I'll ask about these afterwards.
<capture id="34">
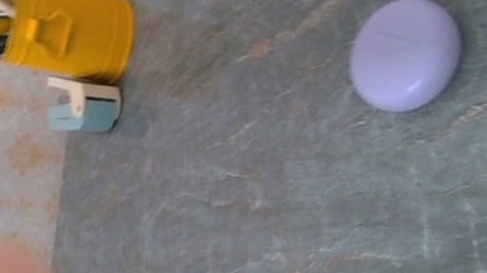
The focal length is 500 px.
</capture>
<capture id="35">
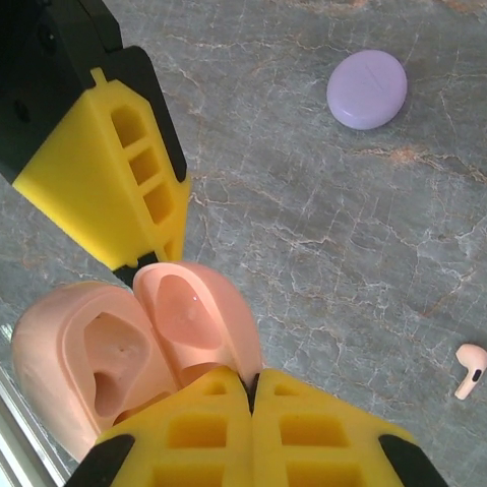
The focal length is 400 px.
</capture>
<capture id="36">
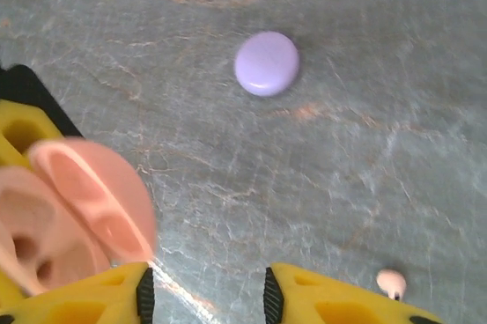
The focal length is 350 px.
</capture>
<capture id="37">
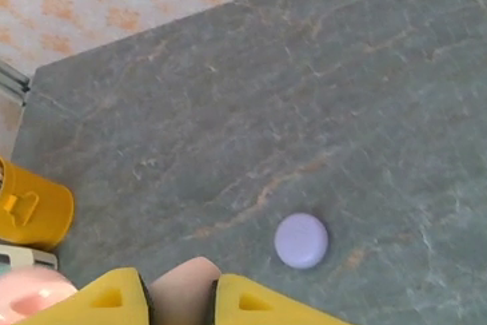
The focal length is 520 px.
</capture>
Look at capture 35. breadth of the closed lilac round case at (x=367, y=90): 49 mm
